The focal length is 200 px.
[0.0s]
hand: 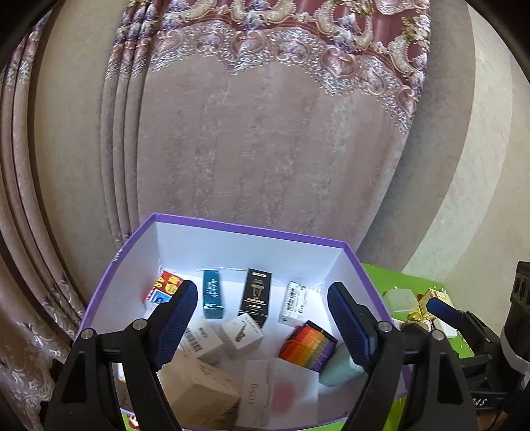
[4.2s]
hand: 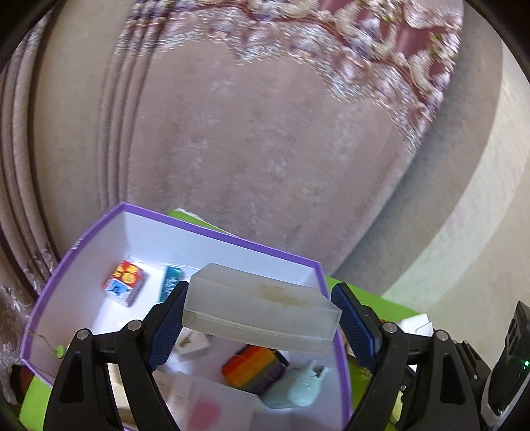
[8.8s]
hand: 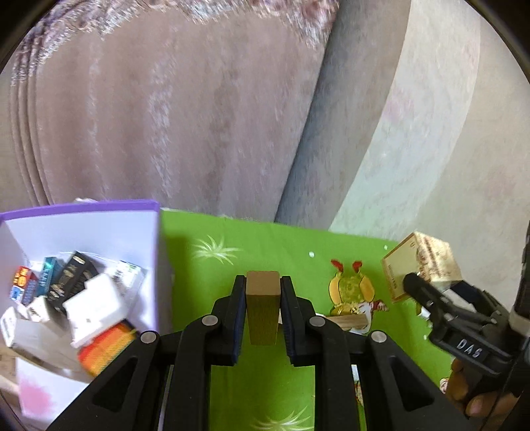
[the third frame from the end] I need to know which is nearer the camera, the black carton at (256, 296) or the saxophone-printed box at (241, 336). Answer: The saxophone-printed box
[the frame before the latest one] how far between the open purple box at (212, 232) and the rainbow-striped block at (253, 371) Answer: 7 inches
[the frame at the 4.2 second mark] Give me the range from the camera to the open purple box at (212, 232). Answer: 10 inches
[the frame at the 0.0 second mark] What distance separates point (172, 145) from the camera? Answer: 22 inches
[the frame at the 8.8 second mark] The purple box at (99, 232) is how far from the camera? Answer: 7 inches
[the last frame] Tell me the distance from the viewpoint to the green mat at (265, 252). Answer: 13 inches
